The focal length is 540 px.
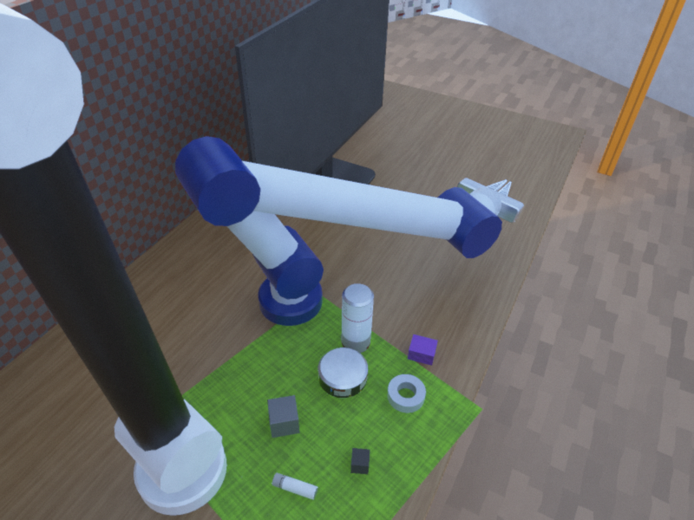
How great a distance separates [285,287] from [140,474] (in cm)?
36.5

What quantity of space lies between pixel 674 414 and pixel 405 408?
61.39 inches

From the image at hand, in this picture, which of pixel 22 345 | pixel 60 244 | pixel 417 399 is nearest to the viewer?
pixel 60 244

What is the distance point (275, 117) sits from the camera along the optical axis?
1.002 metres

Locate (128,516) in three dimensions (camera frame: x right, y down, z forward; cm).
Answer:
(-30.8, 36.2, 75.6)

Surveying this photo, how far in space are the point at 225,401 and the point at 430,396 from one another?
344 mm

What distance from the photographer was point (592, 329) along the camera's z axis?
2225mm

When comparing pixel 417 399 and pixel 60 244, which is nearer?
pixel 60 244

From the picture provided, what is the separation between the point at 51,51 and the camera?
1.118 feet

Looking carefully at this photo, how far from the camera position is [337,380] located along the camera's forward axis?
88.4 centimetres

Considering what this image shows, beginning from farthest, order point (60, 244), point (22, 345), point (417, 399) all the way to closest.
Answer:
1. point (22, 345)
2. point (417, 399)
3. point (60, 244)

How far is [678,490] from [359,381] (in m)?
1.465

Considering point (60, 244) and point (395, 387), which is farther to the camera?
point (395, 387)

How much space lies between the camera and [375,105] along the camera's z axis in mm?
1429

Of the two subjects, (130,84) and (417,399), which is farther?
(130,84)

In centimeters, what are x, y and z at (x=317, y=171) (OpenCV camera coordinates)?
(-7.0, -21.5, 129.4)

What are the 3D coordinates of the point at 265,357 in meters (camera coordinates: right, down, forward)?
(-0.147, 0.175, 0.959)

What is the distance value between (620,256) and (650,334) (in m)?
0.479

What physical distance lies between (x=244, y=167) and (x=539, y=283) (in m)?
1.956

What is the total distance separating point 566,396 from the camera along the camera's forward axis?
1.989m

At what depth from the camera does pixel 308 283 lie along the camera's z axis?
967 millimetres

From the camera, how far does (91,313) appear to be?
0.487 meters

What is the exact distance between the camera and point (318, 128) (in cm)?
117.7
